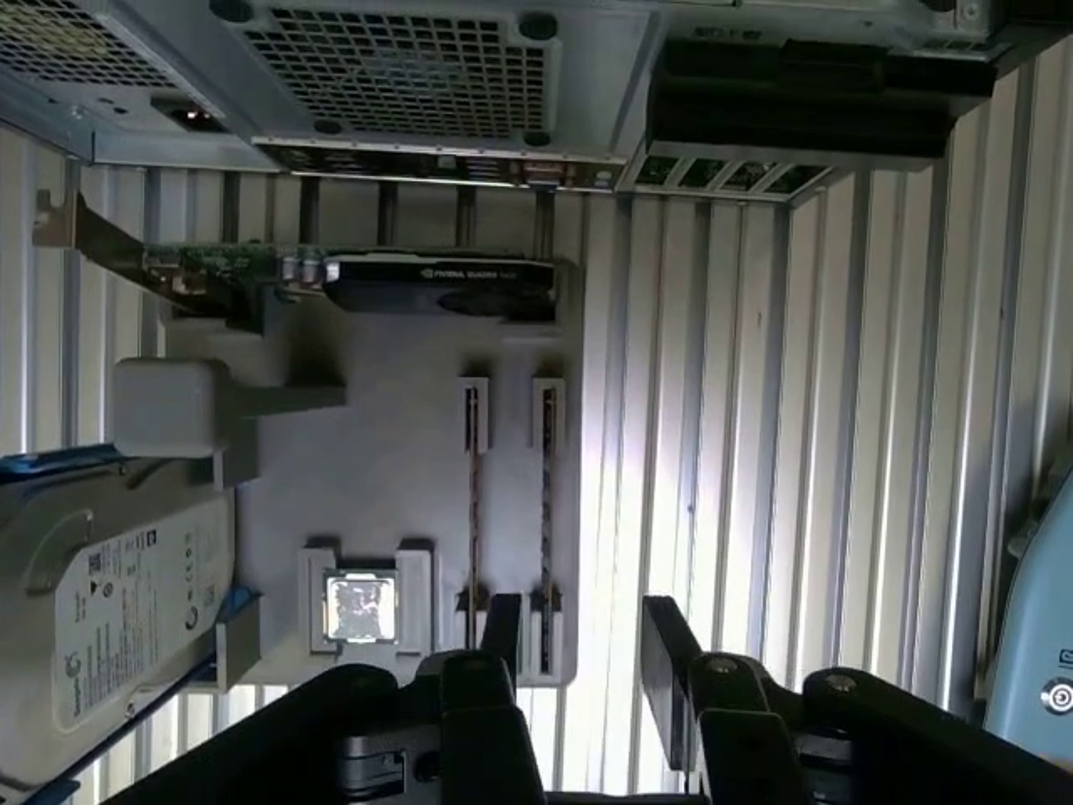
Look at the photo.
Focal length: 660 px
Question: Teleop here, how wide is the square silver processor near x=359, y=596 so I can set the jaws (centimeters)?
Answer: 3.4

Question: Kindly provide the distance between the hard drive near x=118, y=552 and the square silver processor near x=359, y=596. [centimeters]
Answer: 11.2

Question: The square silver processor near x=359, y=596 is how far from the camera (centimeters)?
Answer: 32.2

